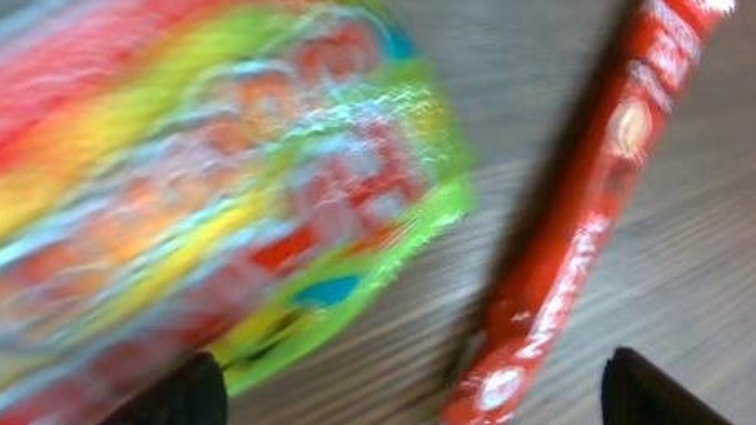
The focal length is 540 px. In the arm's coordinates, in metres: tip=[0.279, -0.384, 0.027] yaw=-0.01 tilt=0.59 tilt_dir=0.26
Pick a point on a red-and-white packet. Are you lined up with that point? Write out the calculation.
Red-and-white packet: at (688, 0)
Spot straight below the gripper: (326, 293)
Error right in the image ~ 0.112 m
Error up in the image ~ 0.067 m
Image right, in the arm's axes = (cos(yaw), sin(yaw)) = (cos(-0.01), sin(-0.01)) = (1.000, -0.010)
Image up, in the arm's axes = (-sin(yaw), cos(yaw)) = (0.010, 1.000)
Move = error right * image right + error up * image up = 0.112 * (1.000, -0.010) + 0.067 * (0.010, 1.000) = (0.113, 0.066) m
New position = tip + move = (0.279, -0.384) + (0.113, 0.066) = (0.392, -0.318) m
Distance to move = sqrt(0.113**2 + 0.066**2) = 0.131 m
Lined up (within 0.02 m)? 0.131 >= 0.02, so no
